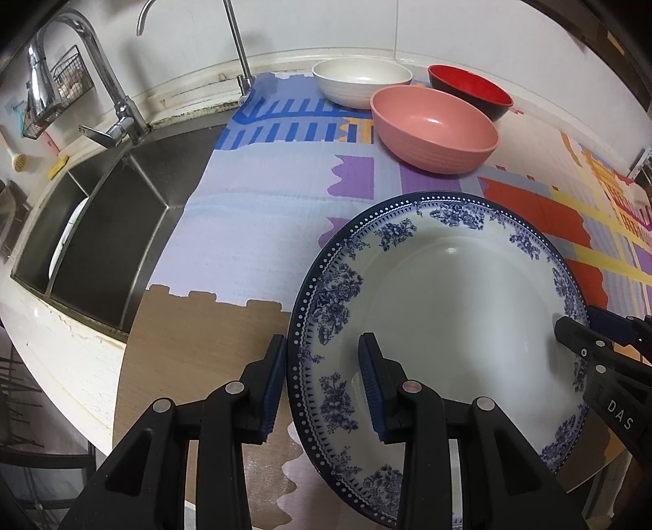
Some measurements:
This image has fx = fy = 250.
The image puts the spot at <395, 314> at a depth of 13.2 centimetres.
As the crow flies, the spot at <302, 167> to the spot at <253, 296> is 13.0 centimetres.
The spot at <232, 327> sits 15.9 centimetres from the camera.
From the camera's viewpoint, the farther of the spot at <175, 382> and the spot at <302, 167> is the spot at <302, 167>.
The distance from the camera to the spot at <253, 296> is 16.7 centimetres.
Looking through the camera, the spot at <258, 283> is about 17.1 centimetres away.
In camera coordinates, the spot at <314, 131> has a depth of 24.5 centimetres.
Between the spot at <395, 314> and the spot at <258, 283>, the distance is 9.4 centimetres.
